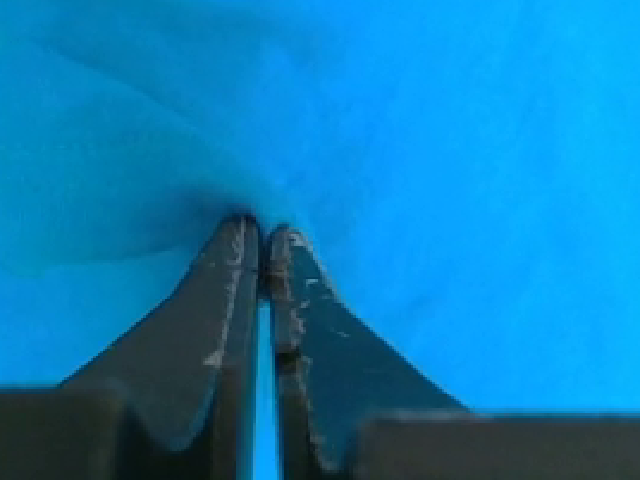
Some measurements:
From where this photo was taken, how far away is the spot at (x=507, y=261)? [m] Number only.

0.271

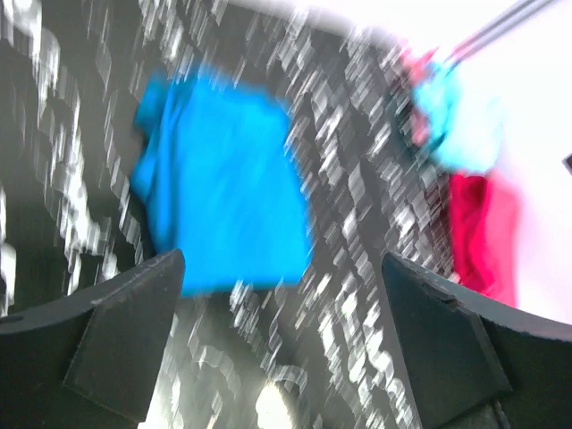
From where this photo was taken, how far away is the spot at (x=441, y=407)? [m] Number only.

0.095

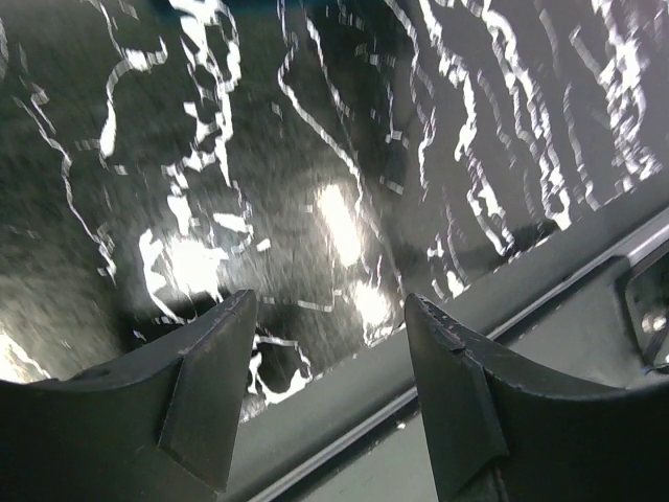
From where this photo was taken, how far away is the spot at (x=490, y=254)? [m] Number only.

0.235

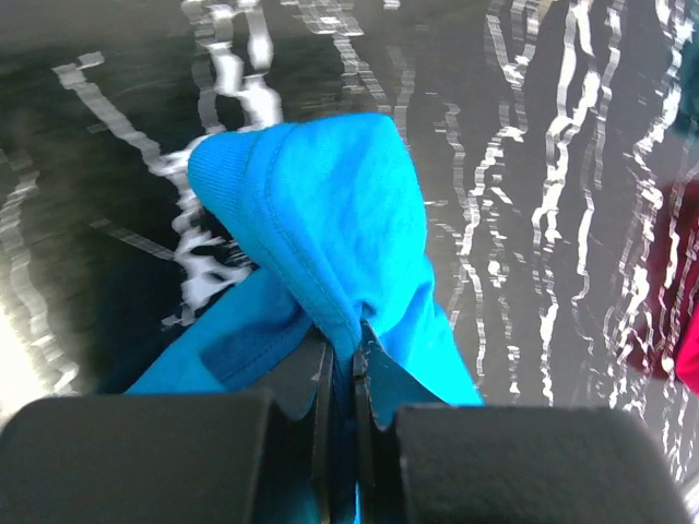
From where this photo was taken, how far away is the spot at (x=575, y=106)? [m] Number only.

0.266

